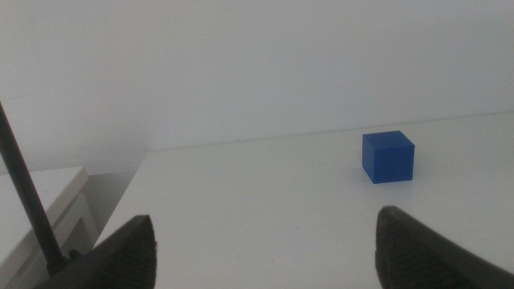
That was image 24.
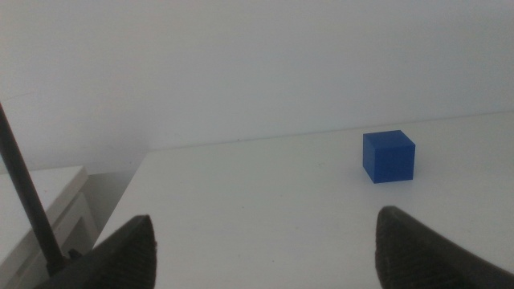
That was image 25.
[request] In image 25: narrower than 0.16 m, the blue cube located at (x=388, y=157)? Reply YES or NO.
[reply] YES
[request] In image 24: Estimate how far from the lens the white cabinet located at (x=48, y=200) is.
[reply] 0.523 m
